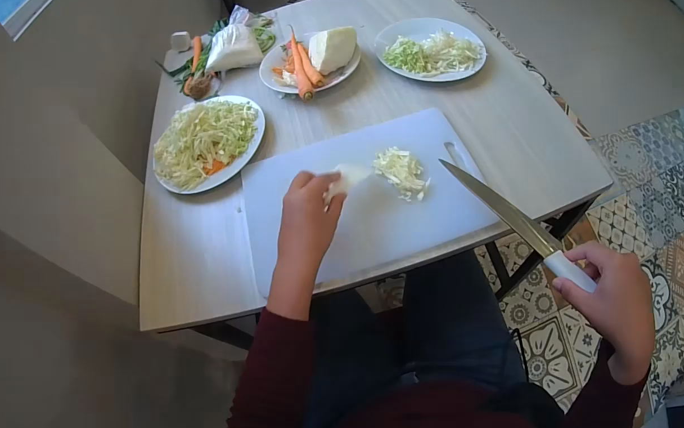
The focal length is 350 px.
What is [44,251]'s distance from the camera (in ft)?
1.530

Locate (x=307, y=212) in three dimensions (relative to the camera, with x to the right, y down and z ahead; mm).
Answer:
(-39, -2, 387)

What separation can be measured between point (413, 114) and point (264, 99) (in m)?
0.292

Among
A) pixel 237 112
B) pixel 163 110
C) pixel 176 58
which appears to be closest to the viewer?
pixel 237 112

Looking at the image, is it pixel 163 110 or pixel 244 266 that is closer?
pixel 244 266

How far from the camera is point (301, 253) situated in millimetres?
381

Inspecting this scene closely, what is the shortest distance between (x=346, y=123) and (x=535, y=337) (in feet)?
3.143

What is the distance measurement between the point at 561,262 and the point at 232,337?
590 millimetres

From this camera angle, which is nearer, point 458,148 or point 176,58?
point 458,148

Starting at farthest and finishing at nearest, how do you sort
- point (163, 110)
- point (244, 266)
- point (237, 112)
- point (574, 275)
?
point (163, 110) → point (237, 112) → point (244, 266) → point (574, 275)

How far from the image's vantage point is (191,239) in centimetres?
51.5

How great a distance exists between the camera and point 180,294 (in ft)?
1.547

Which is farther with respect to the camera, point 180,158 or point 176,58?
point 176,58

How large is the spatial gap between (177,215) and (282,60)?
1.267 feet

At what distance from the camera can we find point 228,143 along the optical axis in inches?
21.66

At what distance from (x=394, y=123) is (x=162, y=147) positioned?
413 millimetres

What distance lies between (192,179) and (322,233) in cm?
27.9

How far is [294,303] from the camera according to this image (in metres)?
0.374

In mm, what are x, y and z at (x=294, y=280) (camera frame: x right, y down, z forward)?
(-52, 74, 376)

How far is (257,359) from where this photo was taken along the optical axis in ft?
1.232

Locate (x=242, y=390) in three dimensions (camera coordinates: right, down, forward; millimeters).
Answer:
(-115, 215, 368)

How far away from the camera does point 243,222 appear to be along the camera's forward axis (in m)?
0.511

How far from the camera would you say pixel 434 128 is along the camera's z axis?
0.540 meters
